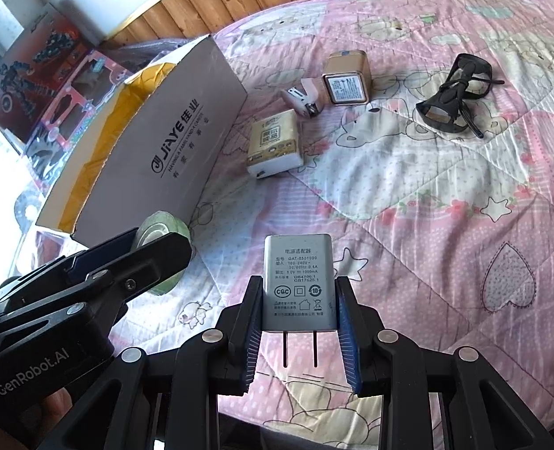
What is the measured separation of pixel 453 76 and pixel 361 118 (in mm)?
129

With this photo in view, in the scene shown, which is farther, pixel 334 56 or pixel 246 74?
pixel 246 74

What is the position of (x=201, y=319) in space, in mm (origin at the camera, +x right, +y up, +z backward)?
(-69, -86, -231)

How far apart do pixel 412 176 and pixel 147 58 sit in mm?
949

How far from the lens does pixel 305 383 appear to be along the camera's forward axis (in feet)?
0.568

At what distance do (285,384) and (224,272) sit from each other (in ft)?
0.382

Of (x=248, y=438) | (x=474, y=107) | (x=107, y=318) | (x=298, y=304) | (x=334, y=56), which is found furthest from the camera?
(x=248, y=438)

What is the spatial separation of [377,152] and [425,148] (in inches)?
1.84

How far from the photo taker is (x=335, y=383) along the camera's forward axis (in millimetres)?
164

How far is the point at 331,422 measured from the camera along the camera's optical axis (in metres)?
0.150

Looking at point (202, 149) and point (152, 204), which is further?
point (202, 149)

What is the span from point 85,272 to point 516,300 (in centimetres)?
28.4

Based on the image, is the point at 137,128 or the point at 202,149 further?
the point at 202,149

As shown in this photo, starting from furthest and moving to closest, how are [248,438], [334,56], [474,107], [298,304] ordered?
1. [248,438]
2. [334,56]
3. [474,107]
4. [298,304]

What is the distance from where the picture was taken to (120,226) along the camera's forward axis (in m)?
0.222

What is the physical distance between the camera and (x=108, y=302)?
8.5 cm

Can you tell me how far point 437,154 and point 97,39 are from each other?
117.1cm

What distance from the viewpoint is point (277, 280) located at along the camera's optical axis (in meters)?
0.112

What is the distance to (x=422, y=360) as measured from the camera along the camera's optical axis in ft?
0.209

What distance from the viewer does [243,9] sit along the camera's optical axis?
1.927ft

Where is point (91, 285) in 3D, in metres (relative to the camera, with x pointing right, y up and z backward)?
(-0.070, -0.023, -0.083)

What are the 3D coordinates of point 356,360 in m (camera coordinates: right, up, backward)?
(0.023, -0.041, -0.072)

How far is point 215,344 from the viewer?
0.253 feet
